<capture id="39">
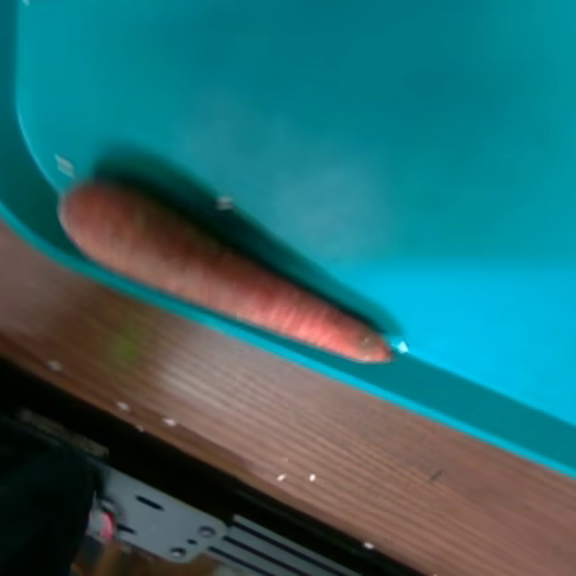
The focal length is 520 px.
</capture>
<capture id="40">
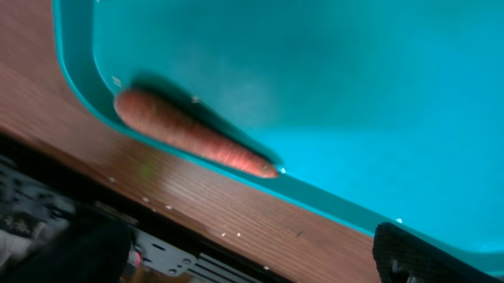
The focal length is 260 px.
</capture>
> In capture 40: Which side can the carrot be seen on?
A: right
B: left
B
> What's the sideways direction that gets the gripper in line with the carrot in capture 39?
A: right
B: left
B
